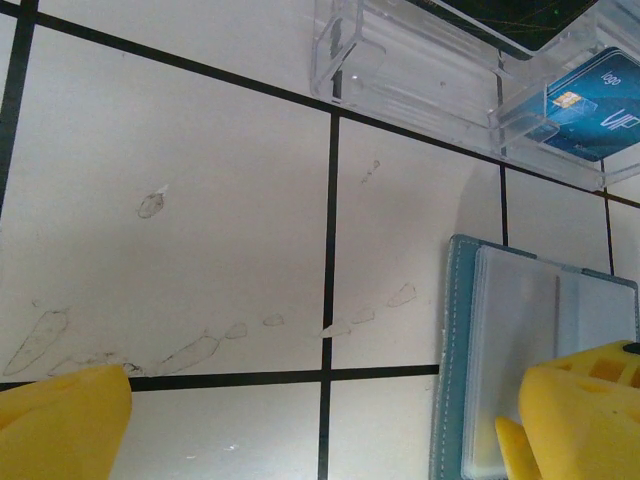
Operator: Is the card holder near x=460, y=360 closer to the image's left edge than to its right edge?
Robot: No
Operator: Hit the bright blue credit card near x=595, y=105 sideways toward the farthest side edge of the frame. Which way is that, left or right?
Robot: Left
